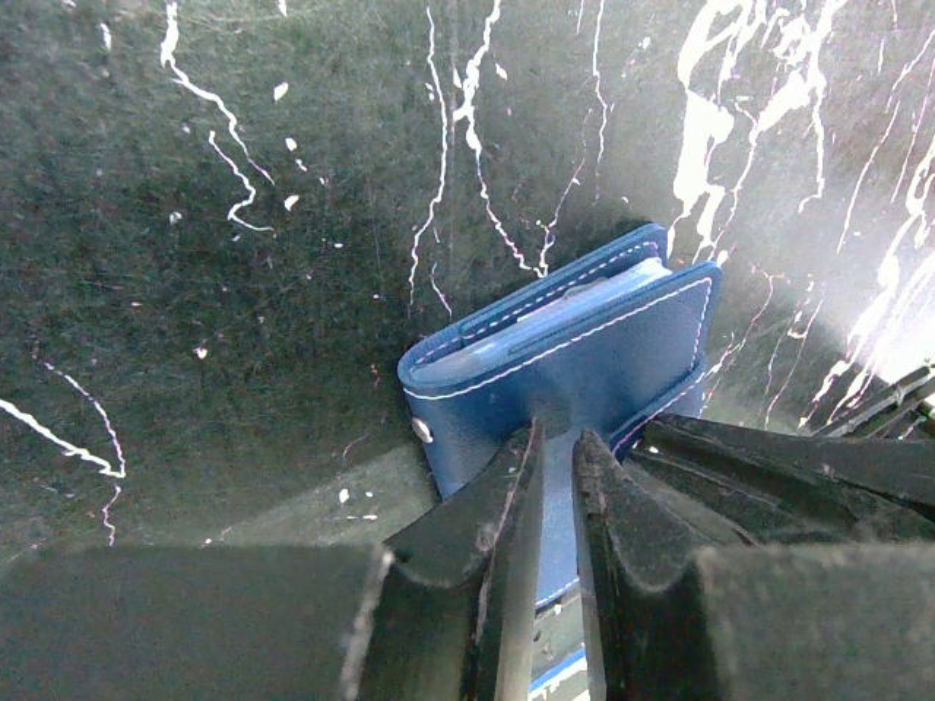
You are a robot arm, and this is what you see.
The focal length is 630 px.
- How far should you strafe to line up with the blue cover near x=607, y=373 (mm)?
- right 13 mm
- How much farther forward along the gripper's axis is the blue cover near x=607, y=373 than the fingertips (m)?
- 0.010 m
